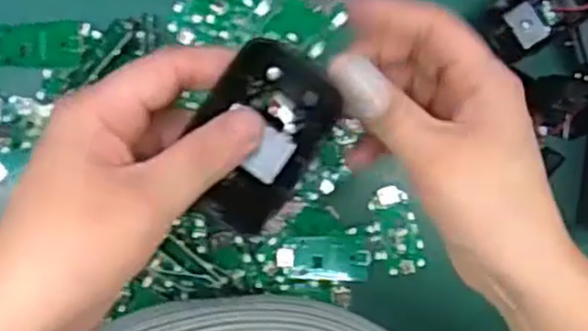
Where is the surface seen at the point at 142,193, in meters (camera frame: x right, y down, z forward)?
(-0.051, 0.010, 0.252)

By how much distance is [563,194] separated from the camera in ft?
1.798

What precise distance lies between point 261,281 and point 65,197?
28.6 centimetres

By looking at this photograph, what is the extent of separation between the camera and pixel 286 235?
520 mm

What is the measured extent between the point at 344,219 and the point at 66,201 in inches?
12.00

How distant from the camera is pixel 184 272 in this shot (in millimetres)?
500

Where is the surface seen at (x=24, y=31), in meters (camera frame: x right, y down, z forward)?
(-0.179, -0.088, 0.520)

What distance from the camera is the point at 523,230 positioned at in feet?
0.894

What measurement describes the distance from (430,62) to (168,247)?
25.0cm

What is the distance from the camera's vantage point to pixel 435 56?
310 mm

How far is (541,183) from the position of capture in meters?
0.276

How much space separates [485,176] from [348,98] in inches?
2.39

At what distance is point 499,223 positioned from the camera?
0.900 ft

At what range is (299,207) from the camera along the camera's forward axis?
1.690 ft

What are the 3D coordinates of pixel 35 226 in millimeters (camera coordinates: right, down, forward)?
(-84, 21, 245)

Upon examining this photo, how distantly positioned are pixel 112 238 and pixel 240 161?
0.185ft

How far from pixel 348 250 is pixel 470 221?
246mm

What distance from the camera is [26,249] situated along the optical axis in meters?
0.245
